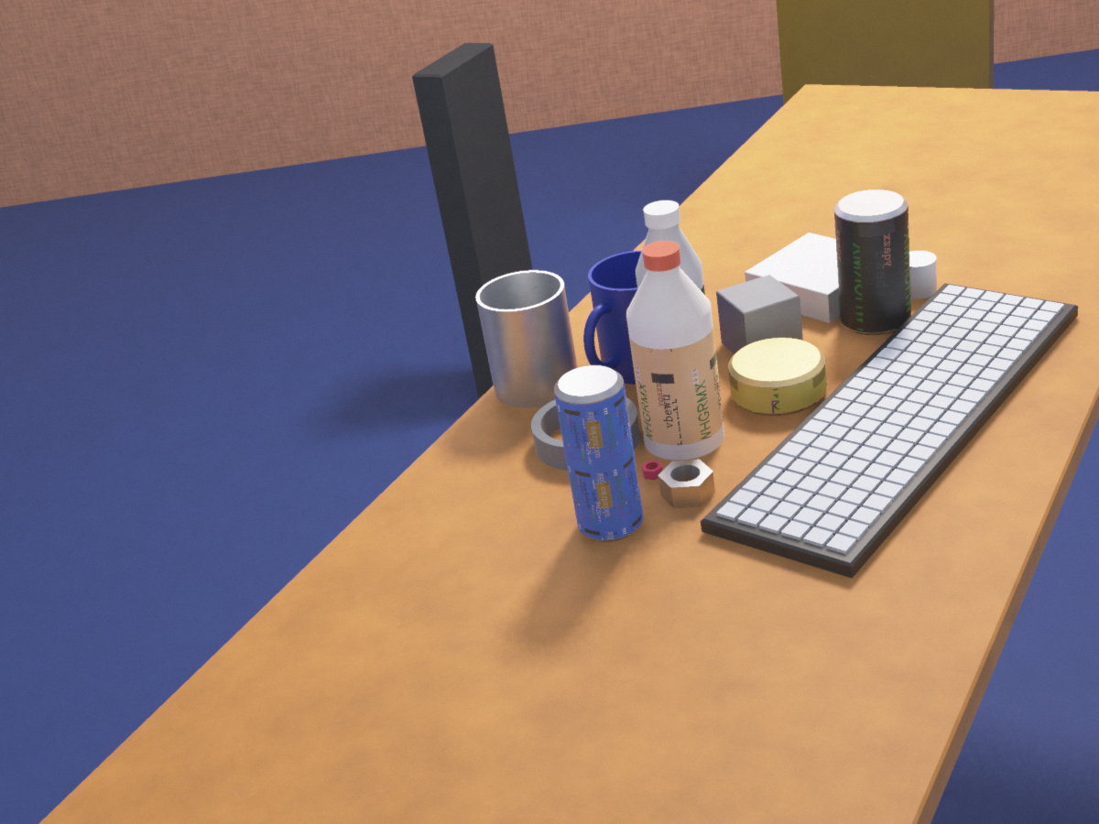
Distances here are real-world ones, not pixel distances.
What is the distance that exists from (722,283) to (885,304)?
0.212m

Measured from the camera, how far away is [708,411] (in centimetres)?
119.5

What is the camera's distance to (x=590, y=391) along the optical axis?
3.487 feet

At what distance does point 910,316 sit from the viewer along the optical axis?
1.337 metres

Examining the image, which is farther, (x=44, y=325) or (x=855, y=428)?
(x=44, y=325)

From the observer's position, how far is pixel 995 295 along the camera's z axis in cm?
133.7

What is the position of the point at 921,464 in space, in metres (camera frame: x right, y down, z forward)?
(0.292, 0.041, 1.121)

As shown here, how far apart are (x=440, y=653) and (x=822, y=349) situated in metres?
0.503

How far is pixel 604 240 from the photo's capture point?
367.4 centimetres

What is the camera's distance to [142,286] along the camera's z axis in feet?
12.743

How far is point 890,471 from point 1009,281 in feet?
1.205

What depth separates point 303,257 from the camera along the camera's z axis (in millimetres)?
3881

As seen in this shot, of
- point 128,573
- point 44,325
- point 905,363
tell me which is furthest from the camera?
point 44,325

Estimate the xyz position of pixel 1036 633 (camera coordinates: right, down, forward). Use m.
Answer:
(0.740, 0.336, 2.177)

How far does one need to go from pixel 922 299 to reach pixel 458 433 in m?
0.470

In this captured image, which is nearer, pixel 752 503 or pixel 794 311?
pixel 752 503

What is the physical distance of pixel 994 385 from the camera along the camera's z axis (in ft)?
3.964
